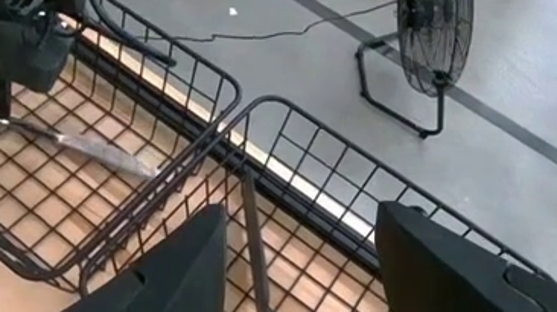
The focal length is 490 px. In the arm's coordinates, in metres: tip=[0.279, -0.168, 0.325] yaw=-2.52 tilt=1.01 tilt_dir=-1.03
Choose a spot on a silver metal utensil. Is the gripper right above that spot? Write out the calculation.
Silver metal utensil: at (85, 143)
Going straight down, the gripper lands: below the image
Offset right in the image ≈ -0.151 m
Offset up in the image ≈ 0.242 m
Image right, in the arm's axes = (cos(yaw), sin(yaw)) = (cos(-2.52), sin(-2.52)) = (-0.813, -0.582)
Image up, in the arm's axes = (-sin(yaw), cos(yaw)) = (0.582, -0.813)
Move = offset right × image right + offset up × image up = -0.151 × (-0.813, -0.582) + 0.242 × (0.582, -0.813) = (0.264, -0.109) m
Target = tip + move = (0.279, -0.168) + (0.264, -0.109) = (0.543, -0.277) m
Distance to move = √(0.264² + (-0.109)²) = 0.286 m
Lined up (within 0.02 m)? 0.286 ≥ 0.02, so no
